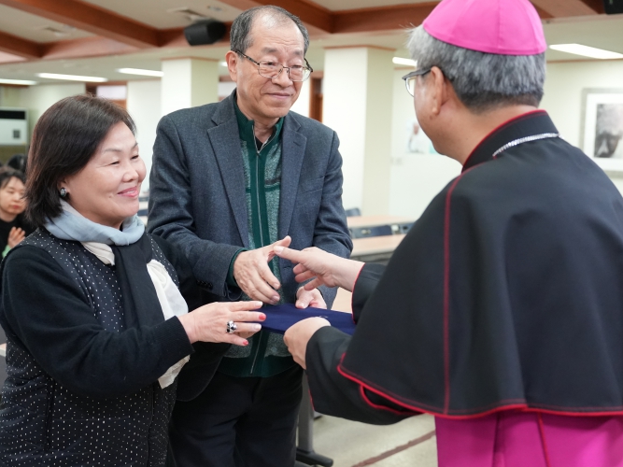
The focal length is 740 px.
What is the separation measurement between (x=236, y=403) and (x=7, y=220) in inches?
137

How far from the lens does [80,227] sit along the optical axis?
159cm

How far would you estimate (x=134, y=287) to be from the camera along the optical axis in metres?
1.64

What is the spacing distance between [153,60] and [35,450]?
437 inches

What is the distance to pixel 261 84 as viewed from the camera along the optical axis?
1.90 m

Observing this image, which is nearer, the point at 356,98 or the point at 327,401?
the point at 327,401

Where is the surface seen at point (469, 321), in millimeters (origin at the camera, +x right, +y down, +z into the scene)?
(236, 132, 1098)

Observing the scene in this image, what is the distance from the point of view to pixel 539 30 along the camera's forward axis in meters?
1.22

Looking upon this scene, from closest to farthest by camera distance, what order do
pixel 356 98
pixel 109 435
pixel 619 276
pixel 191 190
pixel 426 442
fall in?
pixel 619 276
pixel 109 435
pixel 191 190
pixel 426 442
pixel 356 98

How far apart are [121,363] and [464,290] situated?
0.75 m

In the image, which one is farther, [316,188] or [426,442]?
[426,442]

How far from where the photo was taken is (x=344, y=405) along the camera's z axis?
4.05ft

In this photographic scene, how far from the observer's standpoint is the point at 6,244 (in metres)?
4.82

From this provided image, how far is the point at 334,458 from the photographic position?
157 inches

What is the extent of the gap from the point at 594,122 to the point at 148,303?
33.1 ft

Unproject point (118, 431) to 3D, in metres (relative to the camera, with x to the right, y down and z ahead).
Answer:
(-0.42, 0.44, 1.61)

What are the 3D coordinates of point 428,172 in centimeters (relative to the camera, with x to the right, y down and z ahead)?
(203, -106, 1282)

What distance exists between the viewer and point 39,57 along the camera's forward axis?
38.7 feet

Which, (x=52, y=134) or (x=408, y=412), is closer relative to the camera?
(x=408, y=412)

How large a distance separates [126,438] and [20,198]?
11.7ft

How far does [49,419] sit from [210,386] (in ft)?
1.55

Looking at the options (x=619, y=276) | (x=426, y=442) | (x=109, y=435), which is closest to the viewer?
(x=619, y=276)

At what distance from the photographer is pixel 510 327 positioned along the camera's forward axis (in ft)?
3.52
